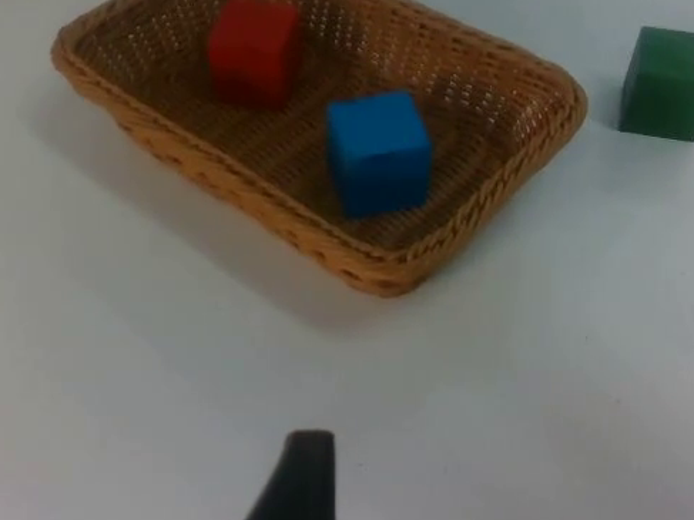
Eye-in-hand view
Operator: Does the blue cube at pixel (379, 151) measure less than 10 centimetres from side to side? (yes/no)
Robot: yes
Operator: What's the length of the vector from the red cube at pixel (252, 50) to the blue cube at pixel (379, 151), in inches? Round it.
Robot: about 5 inches
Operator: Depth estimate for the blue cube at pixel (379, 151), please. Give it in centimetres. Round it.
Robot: about 49 centimetres
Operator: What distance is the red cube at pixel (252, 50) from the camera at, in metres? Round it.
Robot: about 0.55 metres
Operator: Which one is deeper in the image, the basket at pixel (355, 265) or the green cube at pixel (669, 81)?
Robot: the green cube
